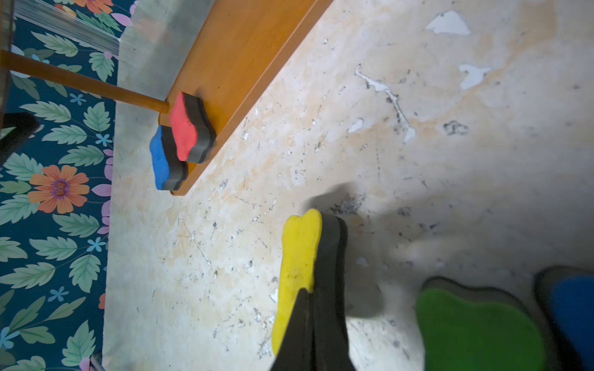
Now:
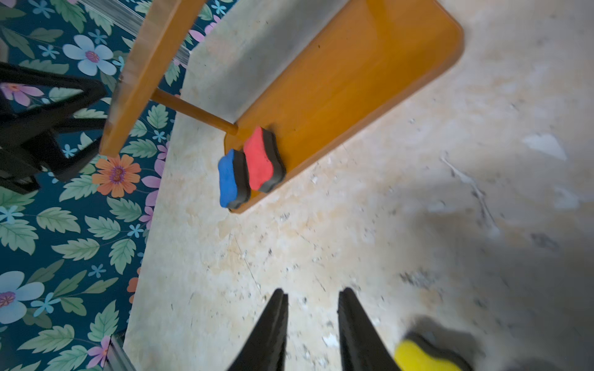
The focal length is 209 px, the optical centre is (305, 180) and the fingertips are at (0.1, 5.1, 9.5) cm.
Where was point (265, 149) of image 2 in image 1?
[187, 114]
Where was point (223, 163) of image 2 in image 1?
[154, 142]
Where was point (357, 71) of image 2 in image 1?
[268, 3]
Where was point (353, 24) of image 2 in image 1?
out of view
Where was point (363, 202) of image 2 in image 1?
[290, 144]
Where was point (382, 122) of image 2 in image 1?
[299, 52]
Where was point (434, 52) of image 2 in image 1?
out of view
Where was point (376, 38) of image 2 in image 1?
out of view
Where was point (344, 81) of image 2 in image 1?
[257, 18]
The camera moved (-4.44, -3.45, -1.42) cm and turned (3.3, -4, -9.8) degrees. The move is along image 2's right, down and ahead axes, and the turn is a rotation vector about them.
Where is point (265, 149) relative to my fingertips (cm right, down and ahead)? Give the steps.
Same point in image 1: (187, 114)
Lens distortion: small
Without the rotation = (187, 114) rotated by (-3.3, 4, 9.8) degrees = (219, 112)
Parallax in x = 219 − 265 = -46 px
Pixels from centre = 219 − 305 = -86 px
Depth = (focal length × move right − pixels from centre × move ahead) / parallax = (209 × (-4.44) − (-86) × (-1.42)) / (-46) = (-927.96 − 122.12) / (-46) = -1050.08 / (-46) = 22.8 cm
Right of the camera ≈ -4.4 cm
Down from the camera ≈ -3.2 cm
Offset = (right, down, depth) − fingertips = (-4.4, -3.2, 22.8) − (0.1, 5.1, 9.5) = (-4.5, -8.3, 13.3) cm
Between the fingers? no
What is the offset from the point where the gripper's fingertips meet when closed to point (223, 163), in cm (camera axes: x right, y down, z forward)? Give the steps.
Same point in image 1: (154, 142)
Lens distortion: small
Without the rotation = (154, 142) rotated by (-3.3, 4, 9.8) degrees = (184, 133)
Parallax in x = 184 − 223 = -39 px
Pixels from centre = 184 − 305 = -121 px
Depth = (focal length × move right − pixels from centre × move ahead) / parallax = (209 × (-4.44) − (-121) × (-1.42)) / (-39) = (-927.96 − 171.82) / (-39) = -1099.78 / (-39) = 28.2 cm
Right of the camera = (x − centre x) × depth / focal length = (223 − 305) × 28.2 / 209 = -11.1 cm
Down from the camera = (y − centre y) × depth / focal length = (163 − 180) × 28.2 / 209 = -2.3 cm
Offset = (right, down, depth) − fingertips = (-11.1, -2.3, 28.2) − (0.1, 5.1, 9.5) = (-11.2, -7.4, 18.7) cm
Between the fingers? no
